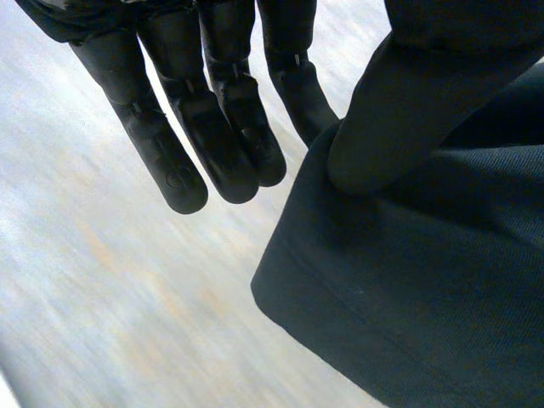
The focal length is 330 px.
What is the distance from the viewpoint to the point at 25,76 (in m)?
0.645

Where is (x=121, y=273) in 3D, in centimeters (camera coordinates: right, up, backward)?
(-25.3, -11.2, -55.8)

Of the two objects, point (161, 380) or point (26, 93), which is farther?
point (26, 93)

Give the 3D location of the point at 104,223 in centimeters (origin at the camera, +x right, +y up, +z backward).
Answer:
(-29.2, -3.0, -57.8)

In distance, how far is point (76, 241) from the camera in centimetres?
57.2

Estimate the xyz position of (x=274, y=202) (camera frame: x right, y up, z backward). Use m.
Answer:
(0.004, 0.007, -0.582)

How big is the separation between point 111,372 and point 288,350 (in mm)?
281

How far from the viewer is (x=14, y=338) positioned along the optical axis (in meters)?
0.536

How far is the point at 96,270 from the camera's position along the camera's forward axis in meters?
0.560

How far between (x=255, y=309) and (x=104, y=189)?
339 millimetres

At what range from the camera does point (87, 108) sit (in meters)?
0.630

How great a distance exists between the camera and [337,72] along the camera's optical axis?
64.0 centimetres

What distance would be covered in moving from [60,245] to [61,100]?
0.280 m

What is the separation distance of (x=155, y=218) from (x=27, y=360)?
0.297 m

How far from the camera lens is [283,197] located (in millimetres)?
586

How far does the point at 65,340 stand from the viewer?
53.4cm

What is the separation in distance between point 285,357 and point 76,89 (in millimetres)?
622

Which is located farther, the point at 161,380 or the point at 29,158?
the point at 29,158

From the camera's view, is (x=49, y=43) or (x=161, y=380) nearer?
(x=161, y=380)

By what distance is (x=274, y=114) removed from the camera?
0.626 metres

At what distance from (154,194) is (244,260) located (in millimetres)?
199
